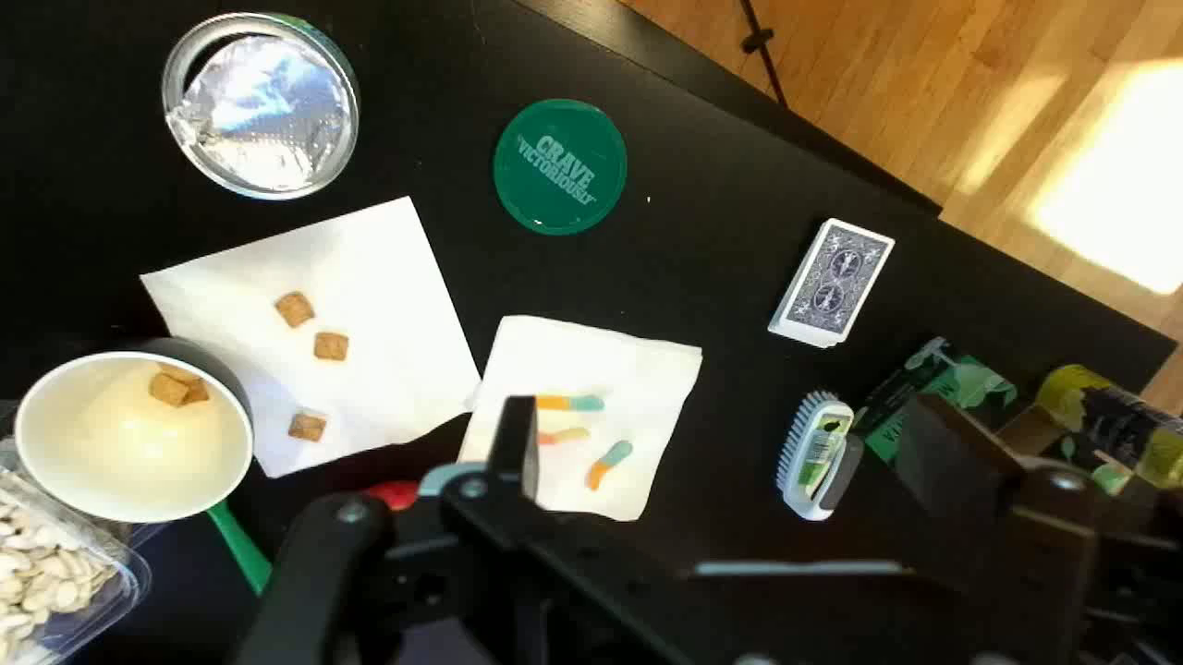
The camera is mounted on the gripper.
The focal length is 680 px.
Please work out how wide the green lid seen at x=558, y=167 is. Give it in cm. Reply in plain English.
Just about 8.8 centimetres.
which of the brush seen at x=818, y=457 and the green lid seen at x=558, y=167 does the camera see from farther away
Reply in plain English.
The brush is deeper.
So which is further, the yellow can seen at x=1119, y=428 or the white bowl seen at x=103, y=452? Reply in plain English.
Probably the yellow can.
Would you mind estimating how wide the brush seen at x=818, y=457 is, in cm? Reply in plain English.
Approximately 6.1 centimetres.
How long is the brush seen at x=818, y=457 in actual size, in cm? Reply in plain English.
About 10.3 centimetres, I think.
